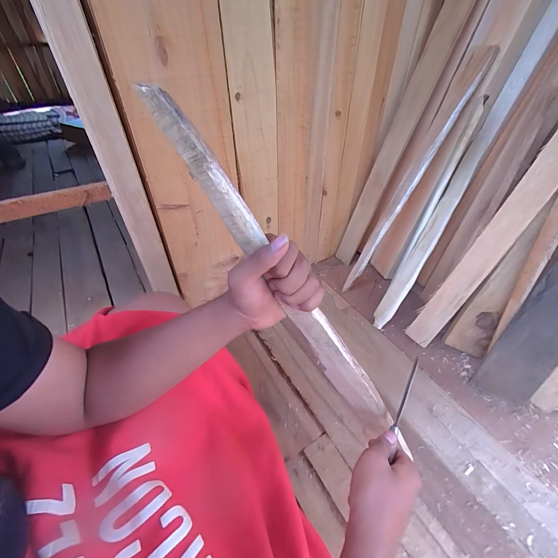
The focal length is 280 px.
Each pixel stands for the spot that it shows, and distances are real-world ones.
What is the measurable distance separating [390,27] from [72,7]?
620mm

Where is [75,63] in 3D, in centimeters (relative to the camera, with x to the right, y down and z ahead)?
(-27.2, -28.9, 37.7)

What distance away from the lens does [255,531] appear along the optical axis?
377mm

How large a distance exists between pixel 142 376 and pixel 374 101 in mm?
784

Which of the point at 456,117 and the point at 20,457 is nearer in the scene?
the point at 20,457

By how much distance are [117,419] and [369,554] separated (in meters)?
0.31

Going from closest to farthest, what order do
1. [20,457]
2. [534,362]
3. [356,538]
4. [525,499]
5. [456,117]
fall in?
[356,538], [20,457], [525,499], [534,362], [456,117]

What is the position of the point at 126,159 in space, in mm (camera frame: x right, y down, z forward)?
(-258, -202, 476)

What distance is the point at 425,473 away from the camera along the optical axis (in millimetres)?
481

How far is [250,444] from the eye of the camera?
0.45 metres

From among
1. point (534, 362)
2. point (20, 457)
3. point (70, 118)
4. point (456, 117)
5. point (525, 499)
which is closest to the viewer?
point (20, 457)

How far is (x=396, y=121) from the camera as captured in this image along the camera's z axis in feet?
2.35

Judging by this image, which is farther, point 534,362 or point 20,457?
point 534,362

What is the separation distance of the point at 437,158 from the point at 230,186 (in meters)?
0.65

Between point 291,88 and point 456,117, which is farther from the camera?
point 456,117

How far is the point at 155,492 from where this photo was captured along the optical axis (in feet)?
1.09

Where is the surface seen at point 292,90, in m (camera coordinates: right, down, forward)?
(0.028, -0.380, 0.566)

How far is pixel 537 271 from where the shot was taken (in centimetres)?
51.9

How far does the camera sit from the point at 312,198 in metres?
0.74

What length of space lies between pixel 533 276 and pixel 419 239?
0.759 feet

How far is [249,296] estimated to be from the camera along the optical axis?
0.27 meters

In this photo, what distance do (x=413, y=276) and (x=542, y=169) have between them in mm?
298

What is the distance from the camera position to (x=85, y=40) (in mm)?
366
